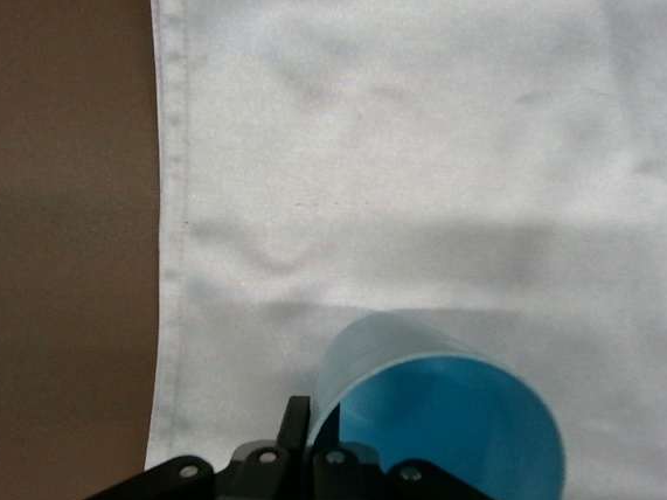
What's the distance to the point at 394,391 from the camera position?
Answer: about 20.7 centimeters
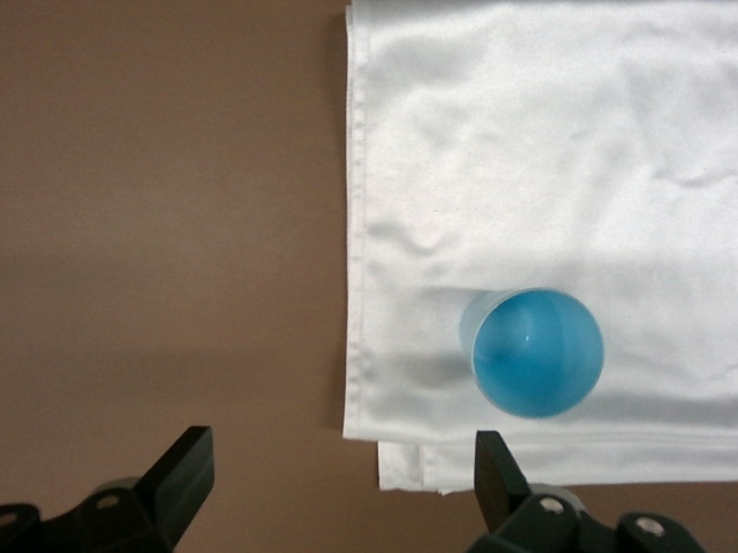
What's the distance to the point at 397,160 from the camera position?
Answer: about 32.3 centimeters
